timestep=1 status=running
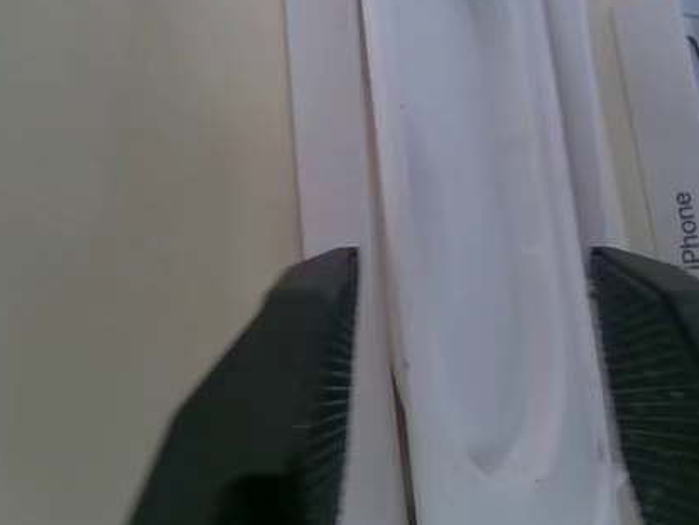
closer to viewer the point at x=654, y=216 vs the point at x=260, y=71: point at x=260, y=71
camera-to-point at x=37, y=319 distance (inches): 4.0
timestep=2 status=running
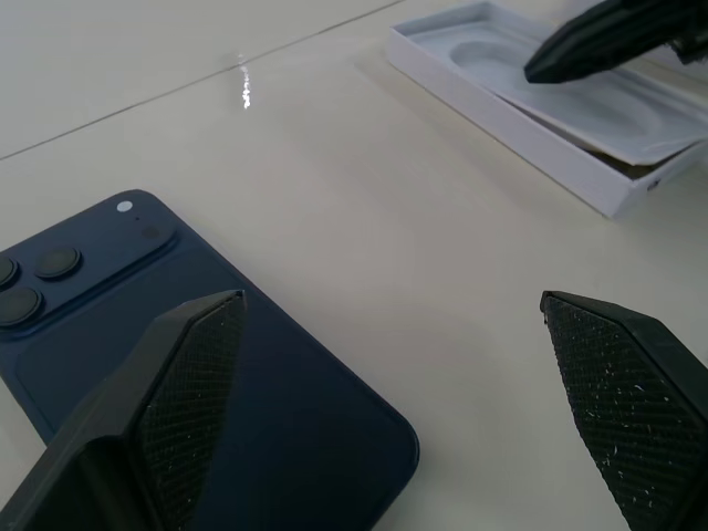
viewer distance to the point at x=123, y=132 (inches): 8.9
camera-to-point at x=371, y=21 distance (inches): 12.7
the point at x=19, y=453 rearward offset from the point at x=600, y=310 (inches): 2.3
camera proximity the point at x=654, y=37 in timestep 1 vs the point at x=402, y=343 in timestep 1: point at x=402, y=343 in timestep 1
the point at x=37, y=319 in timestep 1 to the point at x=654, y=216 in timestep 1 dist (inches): 9.4
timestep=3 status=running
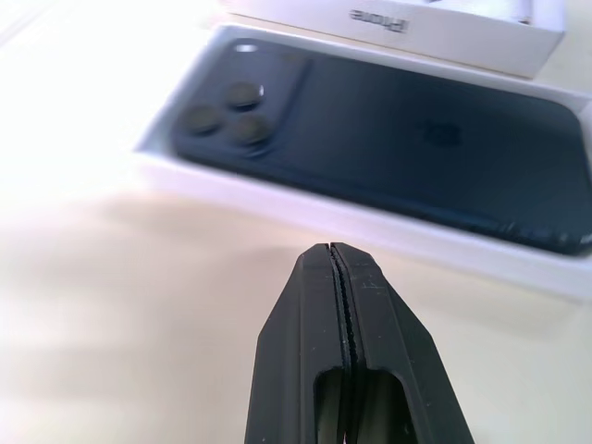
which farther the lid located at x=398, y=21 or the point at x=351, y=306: lid located at x=398, y=21
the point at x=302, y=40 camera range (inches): 6.1
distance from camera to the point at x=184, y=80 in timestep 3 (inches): 5.5
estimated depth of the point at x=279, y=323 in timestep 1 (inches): 3.0
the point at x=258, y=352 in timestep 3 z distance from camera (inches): 2.5
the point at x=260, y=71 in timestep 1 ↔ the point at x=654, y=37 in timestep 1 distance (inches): 7.7
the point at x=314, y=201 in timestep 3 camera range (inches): 4.4
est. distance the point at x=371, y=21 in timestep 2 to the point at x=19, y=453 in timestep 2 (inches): 13.0
